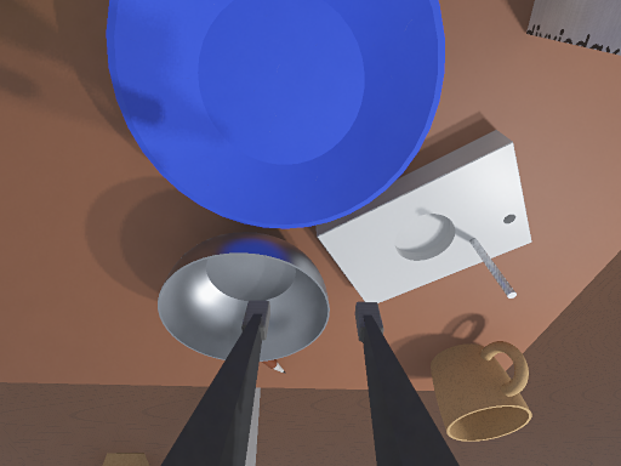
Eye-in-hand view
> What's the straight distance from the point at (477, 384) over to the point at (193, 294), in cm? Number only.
25
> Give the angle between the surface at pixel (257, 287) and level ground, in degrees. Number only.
0
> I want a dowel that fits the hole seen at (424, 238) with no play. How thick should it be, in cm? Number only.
4
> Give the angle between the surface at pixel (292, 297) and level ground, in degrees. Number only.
41
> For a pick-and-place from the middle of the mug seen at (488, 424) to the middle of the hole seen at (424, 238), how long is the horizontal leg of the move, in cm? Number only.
20
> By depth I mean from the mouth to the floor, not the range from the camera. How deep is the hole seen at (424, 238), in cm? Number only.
1
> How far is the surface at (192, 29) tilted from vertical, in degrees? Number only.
62
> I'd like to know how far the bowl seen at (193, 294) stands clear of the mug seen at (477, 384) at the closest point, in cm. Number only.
16
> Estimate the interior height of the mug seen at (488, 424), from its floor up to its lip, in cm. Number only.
5
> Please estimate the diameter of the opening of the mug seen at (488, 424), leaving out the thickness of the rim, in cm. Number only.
7
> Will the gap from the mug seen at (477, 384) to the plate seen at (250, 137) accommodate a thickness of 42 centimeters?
no
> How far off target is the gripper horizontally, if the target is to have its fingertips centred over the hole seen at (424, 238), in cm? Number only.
8
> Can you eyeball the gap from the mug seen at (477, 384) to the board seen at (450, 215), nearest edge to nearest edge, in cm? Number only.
11
